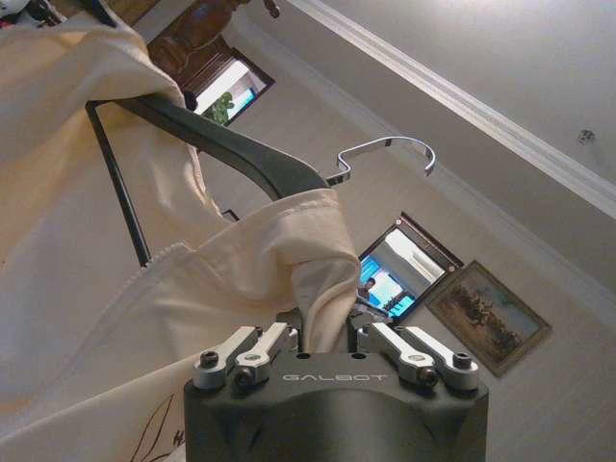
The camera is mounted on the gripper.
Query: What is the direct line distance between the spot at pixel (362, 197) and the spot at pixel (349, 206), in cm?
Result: 17.3
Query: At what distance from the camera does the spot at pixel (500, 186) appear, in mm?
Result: 3112
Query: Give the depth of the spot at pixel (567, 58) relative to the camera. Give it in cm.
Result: 192.3
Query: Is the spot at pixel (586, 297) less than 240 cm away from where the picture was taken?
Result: no
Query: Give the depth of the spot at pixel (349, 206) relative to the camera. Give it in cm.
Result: 383.6
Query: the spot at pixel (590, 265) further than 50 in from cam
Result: yes
